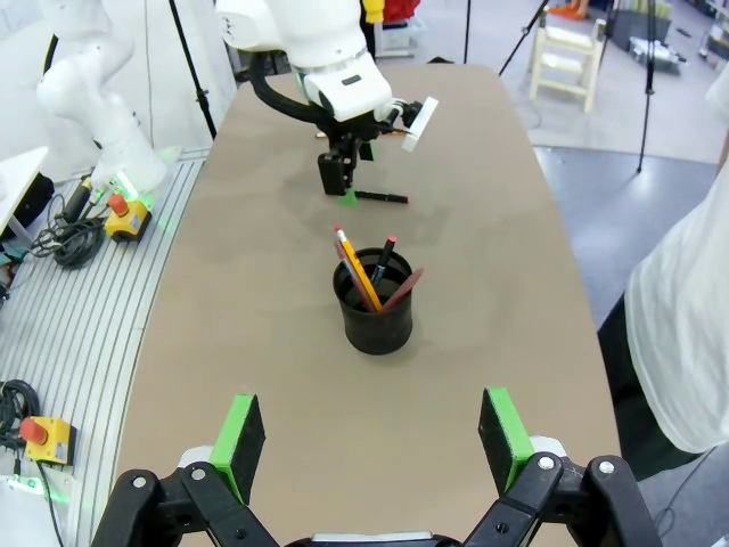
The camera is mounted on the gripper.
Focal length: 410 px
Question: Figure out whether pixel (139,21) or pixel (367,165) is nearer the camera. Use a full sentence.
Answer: The nearer to the camera, of pixel (367,165) and pixel (139,21), is pixel (367,165).

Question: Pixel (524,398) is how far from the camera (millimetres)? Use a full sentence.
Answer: The camera sees pixel (524,398) at a depth of 436 millimeters.

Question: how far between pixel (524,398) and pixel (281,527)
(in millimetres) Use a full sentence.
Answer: The estimated distance from pixel (281,527) to pixel (524,398) is 302 millimeters.

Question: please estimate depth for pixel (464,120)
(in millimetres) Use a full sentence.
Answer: The distance from the camera to pixel (464,120) is 728 millimeters.

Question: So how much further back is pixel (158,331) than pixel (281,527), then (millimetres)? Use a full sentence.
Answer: Behind pixel (281,527), at a greater camera distance, sits pixel (158,331), by 146 millimeters.

